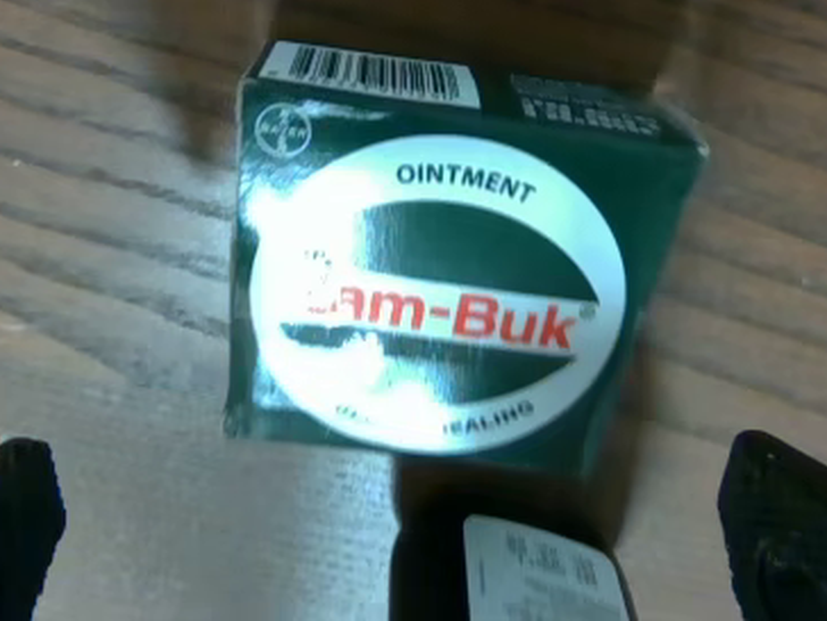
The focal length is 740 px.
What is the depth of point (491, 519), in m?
0.154
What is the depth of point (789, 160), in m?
0.123
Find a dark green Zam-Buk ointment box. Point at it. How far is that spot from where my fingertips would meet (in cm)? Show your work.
Where the fingertips would meet: pixel (363, 475), depth ≈ 9.5 cm
Dark green Zam-Buk ointment box: pixel (464, 192), depth ≈ 10.0 cm
Forward = object depth - fingertip depth = 10.0 - 9.5 = 0.5 cm
Right of the fingertips ≈ 1.4 cm
Down from the fingertips ≈ -3.7 cm
Total distance = sqrt(forward^2 + right^2 + down^2) = sqrt(0.5^2 + 1.4^2 + (-3.7)^2) = 4.0 cm
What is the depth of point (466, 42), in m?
0.117
